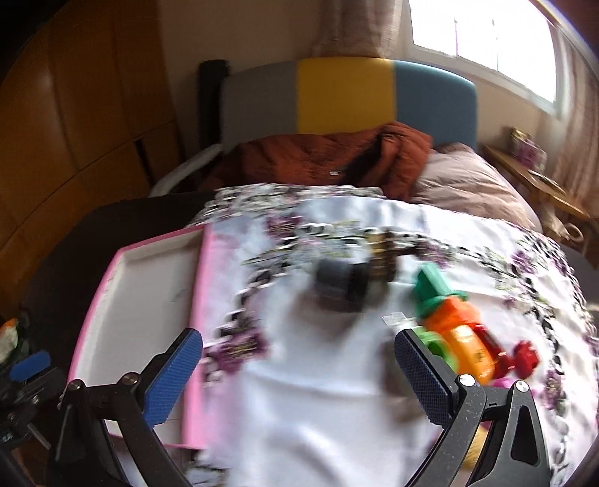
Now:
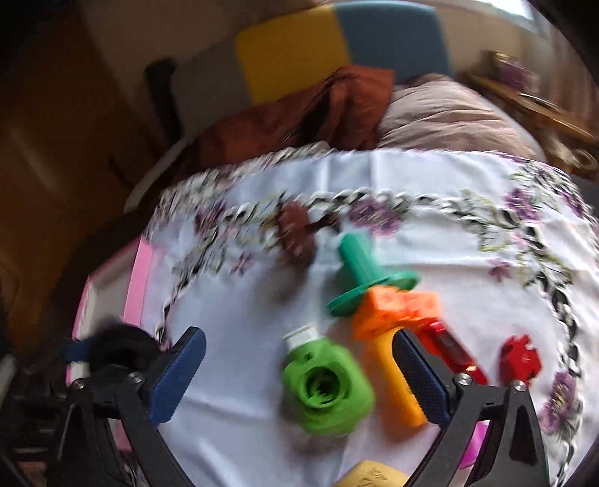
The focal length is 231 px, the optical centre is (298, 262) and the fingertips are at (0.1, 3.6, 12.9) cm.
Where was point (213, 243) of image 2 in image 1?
[296, 247]
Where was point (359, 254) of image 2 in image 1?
[436, 276]
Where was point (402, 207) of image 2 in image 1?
[448, 252]
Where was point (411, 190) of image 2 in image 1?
[452, 240]
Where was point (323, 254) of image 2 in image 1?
[399, 273]
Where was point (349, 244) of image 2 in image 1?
[429, 268]
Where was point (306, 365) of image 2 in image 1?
[423, 339]
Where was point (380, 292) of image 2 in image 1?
[455, 300]
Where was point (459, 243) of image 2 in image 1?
[484, 282]
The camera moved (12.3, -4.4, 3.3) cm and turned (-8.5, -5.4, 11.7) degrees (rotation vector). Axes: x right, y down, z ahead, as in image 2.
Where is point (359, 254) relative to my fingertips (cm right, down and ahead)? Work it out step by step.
Same point in image 1: (436, 276)
Lens distortion: too large to triangulate
Estimated depth: about 17.2 cm
Right of the camera: about 4.7 cm
Down from the camera: about -0.6 cm
From the fingertips = (right, down, depth) - fingertips = (4.7, -0.6, 17.2) - (0.1, 3.6, 12.9) = (4.6, -4.2, 4.3) cm
Would the fingertips close on that exact spot? no
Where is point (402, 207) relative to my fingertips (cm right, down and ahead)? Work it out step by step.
Same point in image 1: (448, 252)
Lens distortion: too large to triangulate
Estimated depth: about 22.7 cm
Right of the camera: about 11.3 cm
Down from the camera: about -5.9 cm
From the fingertips = (right, down, depth) - fingertips = (11.3, -5.9, 22.7) - (0.1, 3.6, 12.9) = (11.2, -9.5, 9.8) cm
Would the fingertips close on that exact spot? no
